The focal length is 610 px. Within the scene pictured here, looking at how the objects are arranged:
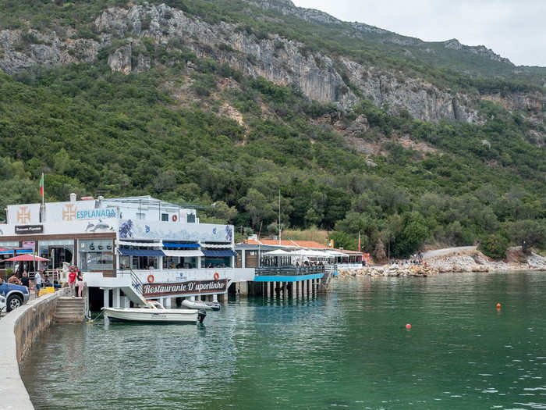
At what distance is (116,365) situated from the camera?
2577cm

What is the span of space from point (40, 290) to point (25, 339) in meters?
11.3

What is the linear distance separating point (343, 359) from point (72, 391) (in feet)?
38.8

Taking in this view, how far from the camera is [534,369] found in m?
25.9

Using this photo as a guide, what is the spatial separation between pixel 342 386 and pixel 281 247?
41736 mm

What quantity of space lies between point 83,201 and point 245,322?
14.8 meters

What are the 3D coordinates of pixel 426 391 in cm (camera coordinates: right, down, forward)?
(556, 676, 2203)

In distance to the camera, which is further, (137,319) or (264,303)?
(264,303)

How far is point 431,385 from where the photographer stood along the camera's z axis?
2291 centimetres

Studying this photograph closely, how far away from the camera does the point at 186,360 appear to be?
88.8 ft

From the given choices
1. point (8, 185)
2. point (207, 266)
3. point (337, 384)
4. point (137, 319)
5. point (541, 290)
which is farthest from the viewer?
point (8, 185)

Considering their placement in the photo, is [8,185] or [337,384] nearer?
[337,384]

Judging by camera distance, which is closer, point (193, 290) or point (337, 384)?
point (337, 384)

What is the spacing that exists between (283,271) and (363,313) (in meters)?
13.0

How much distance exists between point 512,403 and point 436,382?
3.24 m

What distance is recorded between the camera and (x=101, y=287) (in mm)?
39844

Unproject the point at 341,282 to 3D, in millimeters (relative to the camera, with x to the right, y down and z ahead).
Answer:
(8973, 10153, 79875)

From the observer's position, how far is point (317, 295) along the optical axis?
60031 millimetres

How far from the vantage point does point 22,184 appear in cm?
7825

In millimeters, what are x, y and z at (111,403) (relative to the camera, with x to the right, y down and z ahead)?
(-5352, 6583, 20188)

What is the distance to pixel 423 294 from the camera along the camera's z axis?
60.5m

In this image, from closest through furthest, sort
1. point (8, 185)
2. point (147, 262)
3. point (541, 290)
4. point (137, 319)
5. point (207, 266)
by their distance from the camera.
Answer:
1. point (137, 319)
2. point (147, 262)
3. point (207, 266)
4. point (541, 290)
5. point (8, 185)

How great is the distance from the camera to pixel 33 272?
4119cm
